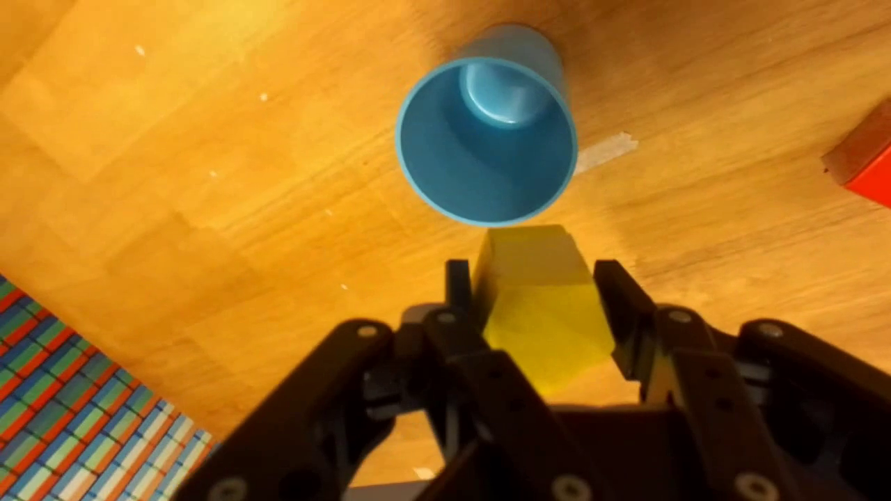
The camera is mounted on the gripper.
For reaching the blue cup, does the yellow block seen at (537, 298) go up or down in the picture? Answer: up
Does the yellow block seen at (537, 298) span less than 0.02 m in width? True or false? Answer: false
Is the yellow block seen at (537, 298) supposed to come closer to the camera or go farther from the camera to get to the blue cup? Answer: farther
